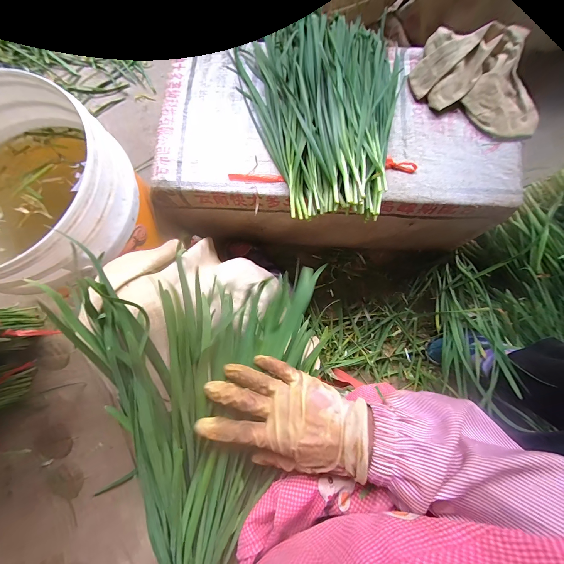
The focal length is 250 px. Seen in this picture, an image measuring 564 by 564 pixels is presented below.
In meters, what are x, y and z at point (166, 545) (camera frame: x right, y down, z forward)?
(-0.116, 0.264, 0.250)

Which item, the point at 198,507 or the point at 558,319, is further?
the point at 558,319

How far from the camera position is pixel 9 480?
0.585m

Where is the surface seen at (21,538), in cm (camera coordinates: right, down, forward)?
(-59.0, 58.1, 56.6)

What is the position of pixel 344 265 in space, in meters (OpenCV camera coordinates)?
(0.162, -0.042, 0.650)

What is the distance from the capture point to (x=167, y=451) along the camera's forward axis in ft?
0.820

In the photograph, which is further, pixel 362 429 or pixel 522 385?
pixel 522 385

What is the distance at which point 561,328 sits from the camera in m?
0.515

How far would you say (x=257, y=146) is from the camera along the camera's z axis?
452 millimetres

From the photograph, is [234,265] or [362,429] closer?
[362,429]

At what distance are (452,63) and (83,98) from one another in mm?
997

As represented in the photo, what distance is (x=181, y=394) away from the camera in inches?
9.83

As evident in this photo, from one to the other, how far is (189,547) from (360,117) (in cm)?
59.3

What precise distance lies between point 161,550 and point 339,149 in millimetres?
534

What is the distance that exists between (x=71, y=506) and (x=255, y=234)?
2.486 ft

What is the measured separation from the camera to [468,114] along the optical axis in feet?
1.511

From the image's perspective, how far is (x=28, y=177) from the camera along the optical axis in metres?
0.414

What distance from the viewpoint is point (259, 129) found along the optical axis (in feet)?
1.492

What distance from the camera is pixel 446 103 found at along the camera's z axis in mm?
451

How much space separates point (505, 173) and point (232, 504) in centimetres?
65.0

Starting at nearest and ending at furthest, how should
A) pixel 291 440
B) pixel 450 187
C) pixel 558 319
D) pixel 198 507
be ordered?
pixel 291 440 → pixel 198 507 → pixel 450 187 → pixel 558 319

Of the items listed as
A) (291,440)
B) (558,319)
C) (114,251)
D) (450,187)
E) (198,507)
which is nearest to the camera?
(291,440)

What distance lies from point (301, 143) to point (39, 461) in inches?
35.77
